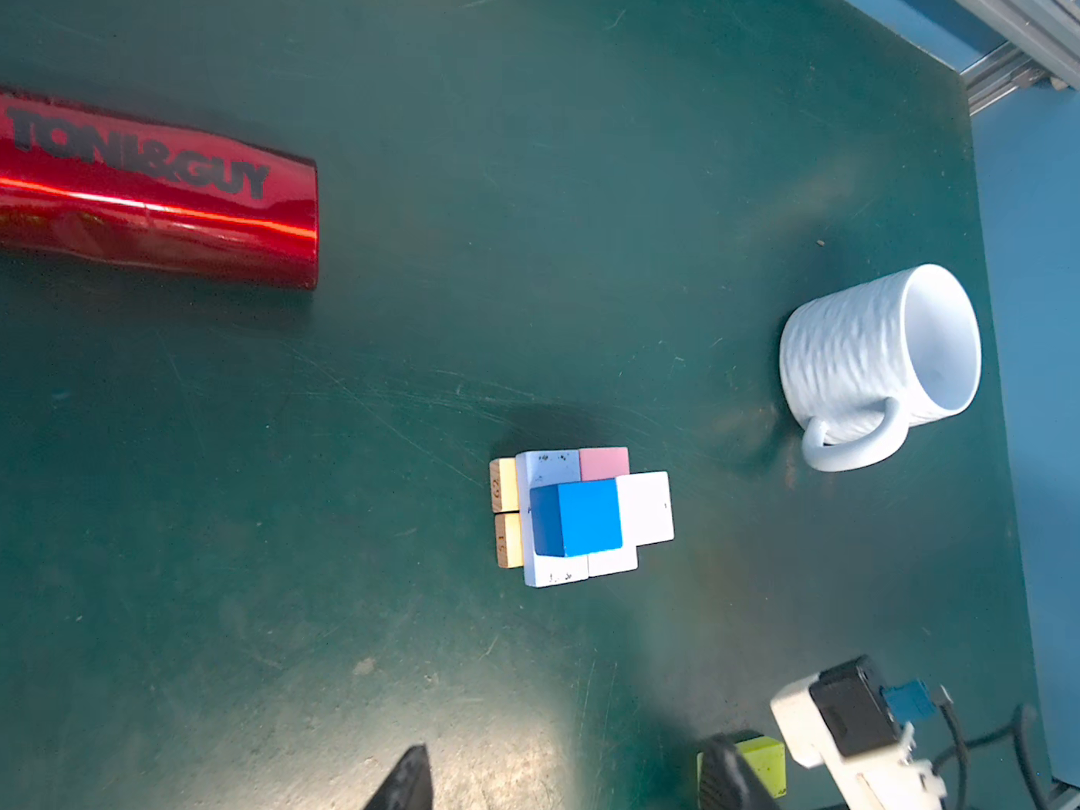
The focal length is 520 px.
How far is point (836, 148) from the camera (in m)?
0.430
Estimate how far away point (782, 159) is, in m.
0.396
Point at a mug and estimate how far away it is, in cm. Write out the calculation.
Position in the image: (882, 347)
Opposite edges: (856, 286), (906, 435)
Apparent size = √((906 - 856)² + (435 - 286)²) = 157 px
Real size ≈ 9.5 cm
Distance from the camera = focal length × real size / apparent size = 520 × 9.5 / 157 = 31.5 cm
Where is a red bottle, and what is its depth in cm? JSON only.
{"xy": [44, 173], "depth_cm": 15.8}
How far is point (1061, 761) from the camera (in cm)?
50.9
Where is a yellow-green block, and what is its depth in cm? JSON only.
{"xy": [764, 752], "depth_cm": 32.7}
